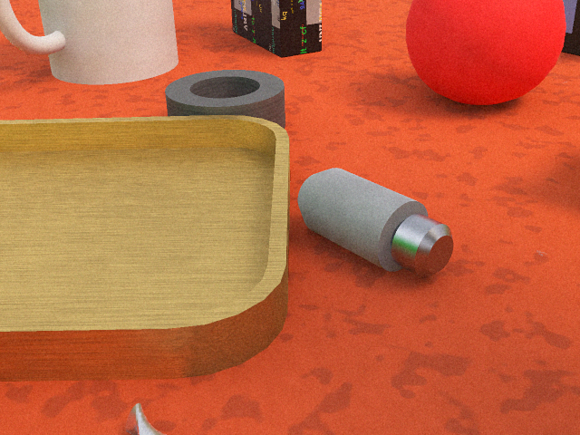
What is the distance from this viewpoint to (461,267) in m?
0.220

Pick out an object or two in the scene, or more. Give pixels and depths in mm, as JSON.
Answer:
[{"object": "plug", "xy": [374, 222], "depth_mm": 209}]

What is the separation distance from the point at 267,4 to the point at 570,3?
0.177m

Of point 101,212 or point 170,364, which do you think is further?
point 101,212

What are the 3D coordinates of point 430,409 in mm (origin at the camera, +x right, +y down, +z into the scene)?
(33, 45, 167)

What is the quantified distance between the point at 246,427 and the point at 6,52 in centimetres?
38.1

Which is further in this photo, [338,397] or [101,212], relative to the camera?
[101,212]

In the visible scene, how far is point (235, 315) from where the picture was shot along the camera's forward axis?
175 millimetres

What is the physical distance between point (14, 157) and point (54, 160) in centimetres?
1.9

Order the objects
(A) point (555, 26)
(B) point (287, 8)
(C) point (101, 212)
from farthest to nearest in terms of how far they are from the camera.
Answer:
1. (B) point (287, 8)
2. (A) point (555, 26)
3. (C) point (101, 212)

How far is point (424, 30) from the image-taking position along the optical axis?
12.76 inches

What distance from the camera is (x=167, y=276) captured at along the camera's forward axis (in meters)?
0.215

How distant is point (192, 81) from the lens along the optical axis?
334 millimetres

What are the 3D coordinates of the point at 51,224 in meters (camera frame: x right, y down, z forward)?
(-0.083, 0.002, 0.246)

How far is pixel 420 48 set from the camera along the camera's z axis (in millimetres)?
330

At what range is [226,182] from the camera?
27.2cm

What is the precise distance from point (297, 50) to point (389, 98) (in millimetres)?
96

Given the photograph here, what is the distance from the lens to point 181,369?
0.177 meters
